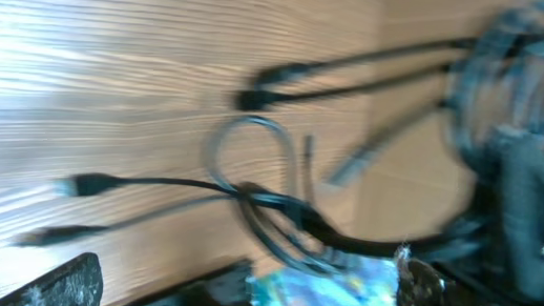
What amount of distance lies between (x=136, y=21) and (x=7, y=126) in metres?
0.202

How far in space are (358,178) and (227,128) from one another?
0.493 meters

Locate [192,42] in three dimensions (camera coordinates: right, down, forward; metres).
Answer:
(-0.120, -0.167, 0.511)

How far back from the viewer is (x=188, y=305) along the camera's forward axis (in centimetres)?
53.3

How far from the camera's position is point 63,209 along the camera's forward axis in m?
0.420

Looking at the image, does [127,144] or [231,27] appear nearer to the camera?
[127,144]

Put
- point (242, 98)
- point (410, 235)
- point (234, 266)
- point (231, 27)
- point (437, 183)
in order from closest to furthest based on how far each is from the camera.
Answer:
point (231, 27) < point (242, 98) < point (234, 266) < point (437, 183) < point (410, 235)

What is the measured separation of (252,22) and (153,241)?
39.8cm

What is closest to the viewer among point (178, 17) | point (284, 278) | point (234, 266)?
point (178, 17)

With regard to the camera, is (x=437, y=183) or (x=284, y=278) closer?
(x=437, y=183)

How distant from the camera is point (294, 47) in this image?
26.63 inches

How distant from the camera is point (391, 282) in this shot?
0.948m

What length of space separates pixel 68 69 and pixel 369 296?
0.946 metres

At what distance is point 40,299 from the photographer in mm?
65

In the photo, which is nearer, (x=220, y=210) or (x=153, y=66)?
(x=153, y=66)

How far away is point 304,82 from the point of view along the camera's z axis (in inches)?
28.12

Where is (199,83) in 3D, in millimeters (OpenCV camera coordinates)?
(-115, -109, 532)

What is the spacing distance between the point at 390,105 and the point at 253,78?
43.0 cm

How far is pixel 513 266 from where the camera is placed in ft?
0.557

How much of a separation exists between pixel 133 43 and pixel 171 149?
16.1 centimetres

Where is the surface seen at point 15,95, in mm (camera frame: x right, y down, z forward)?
(-285, -64, 363)

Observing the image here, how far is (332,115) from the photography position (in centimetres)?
81.2

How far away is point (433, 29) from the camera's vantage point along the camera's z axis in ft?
2.627
